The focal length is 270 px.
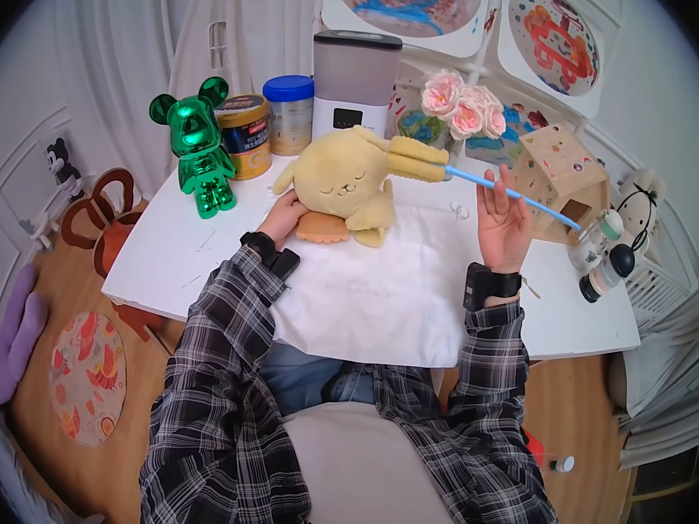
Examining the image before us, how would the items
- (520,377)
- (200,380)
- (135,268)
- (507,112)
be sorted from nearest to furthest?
(200,380)
(520,377)
(135,268)
(507,112)

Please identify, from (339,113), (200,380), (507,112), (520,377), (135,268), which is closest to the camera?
(200,380)

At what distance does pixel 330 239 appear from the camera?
1.541 ft

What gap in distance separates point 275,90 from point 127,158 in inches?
53.42

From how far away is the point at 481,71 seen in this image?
58.5cm

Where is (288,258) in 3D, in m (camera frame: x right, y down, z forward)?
(-0.097, -0.006, 0.424)

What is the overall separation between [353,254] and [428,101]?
0.339 m

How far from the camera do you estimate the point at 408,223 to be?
20.81 inches

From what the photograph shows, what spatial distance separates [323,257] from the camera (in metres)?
0.471

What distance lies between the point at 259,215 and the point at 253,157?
0.139m

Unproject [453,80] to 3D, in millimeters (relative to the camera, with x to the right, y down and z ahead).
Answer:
(219, -383, 437)

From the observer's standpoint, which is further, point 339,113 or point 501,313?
point 339,113

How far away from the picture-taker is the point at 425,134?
32.07 inches

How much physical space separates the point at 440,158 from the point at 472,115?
24.9cm

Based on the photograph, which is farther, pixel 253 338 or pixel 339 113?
pixel 339 113

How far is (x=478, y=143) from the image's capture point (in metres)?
0.818

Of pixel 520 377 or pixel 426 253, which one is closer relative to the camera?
pixel 520 377

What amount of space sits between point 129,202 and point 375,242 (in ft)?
4.019

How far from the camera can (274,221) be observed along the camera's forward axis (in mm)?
423

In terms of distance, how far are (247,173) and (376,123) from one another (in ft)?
1.023

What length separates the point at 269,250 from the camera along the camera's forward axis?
405mm

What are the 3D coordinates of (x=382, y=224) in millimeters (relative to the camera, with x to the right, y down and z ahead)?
(59, -67, 472)

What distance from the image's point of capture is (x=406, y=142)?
31.5 centimetres
